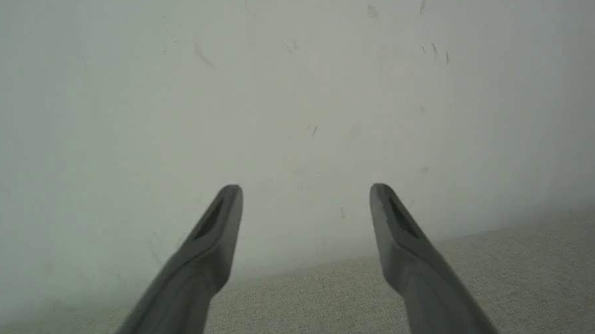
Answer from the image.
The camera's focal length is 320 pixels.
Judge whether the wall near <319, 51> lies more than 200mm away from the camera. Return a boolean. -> true
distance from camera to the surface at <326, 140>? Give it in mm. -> 420mm or so.
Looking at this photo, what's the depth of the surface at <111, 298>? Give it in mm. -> Roughly 474mm from the viewpoint.
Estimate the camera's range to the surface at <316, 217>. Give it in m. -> 0.467m, roughly.
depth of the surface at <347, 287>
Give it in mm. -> Close to 297mm.
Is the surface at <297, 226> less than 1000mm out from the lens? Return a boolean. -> true
